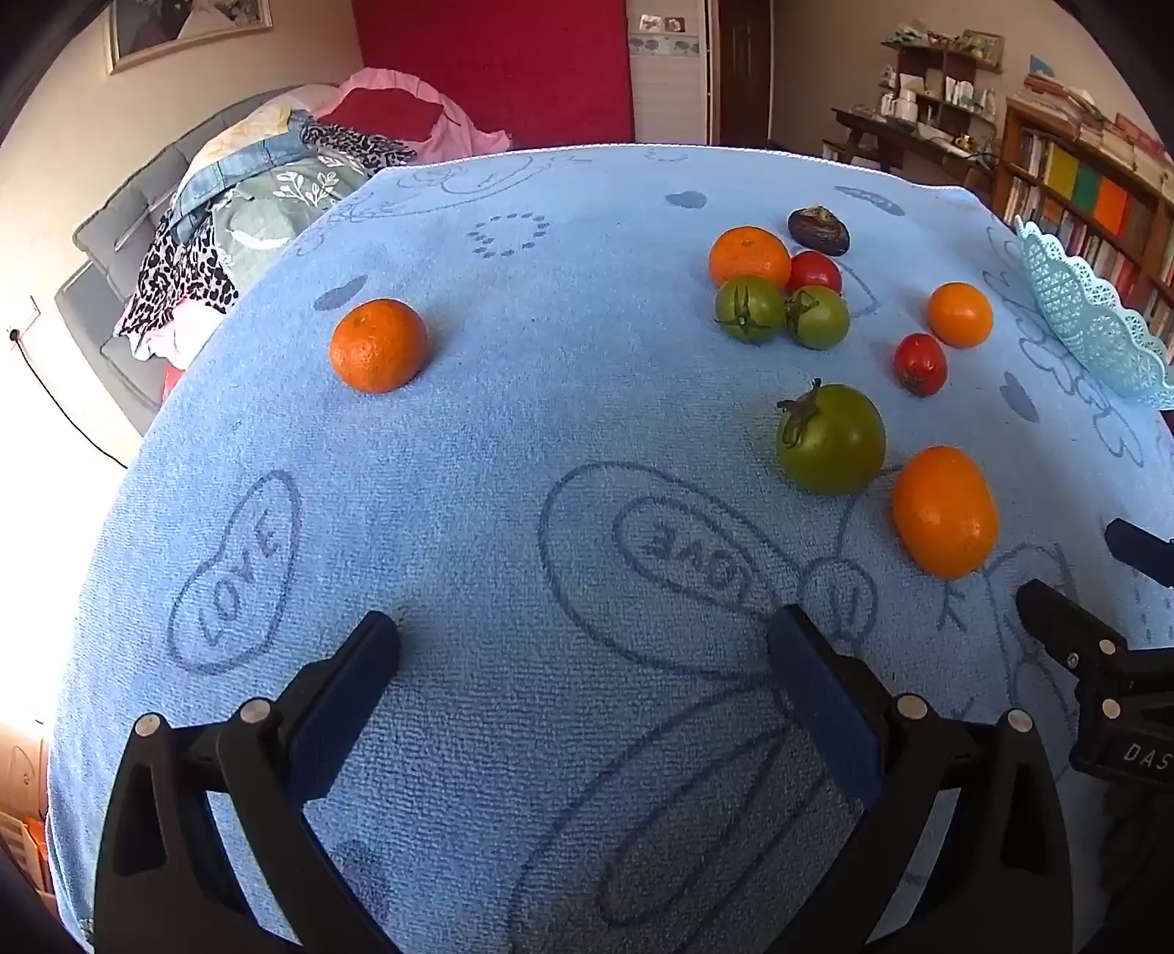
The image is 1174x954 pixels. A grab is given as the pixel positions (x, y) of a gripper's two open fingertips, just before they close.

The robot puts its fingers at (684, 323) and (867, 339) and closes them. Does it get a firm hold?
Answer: Yes

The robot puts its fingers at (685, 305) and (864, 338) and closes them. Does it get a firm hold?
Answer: Yes

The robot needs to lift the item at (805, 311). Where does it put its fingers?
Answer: [[682, 316], [865, 336]]

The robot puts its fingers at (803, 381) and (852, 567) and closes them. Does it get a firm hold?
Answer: Yes

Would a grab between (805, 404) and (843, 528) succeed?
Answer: Yes

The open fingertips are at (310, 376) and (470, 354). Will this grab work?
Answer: Yes

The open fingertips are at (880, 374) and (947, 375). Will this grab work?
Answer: Yes

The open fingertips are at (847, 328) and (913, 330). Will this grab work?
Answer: No

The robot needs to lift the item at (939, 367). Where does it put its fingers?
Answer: [[872, 344], [958, 407]]

